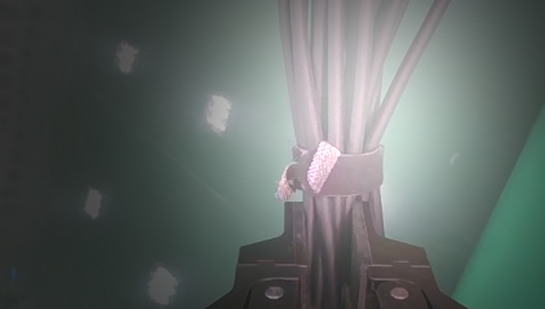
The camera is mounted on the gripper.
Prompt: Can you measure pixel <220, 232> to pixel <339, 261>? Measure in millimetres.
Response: 640

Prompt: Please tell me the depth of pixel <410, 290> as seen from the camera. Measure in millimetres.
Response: 120

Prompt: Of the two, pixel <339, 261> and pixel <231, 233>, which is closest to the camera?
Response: pixel <339, 261>

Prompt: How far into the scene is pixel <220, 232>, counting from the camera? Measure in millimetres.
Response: 776

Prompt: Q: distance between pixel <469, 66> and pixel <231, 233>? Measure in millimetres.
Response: 387

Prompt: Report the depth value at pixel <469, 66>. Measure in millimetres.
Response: 501

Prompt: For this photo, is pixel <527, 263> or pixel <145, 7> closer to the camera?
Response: pixel <527, 263>

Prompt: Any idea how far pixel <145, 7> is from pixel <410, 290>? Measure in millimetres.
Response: 898

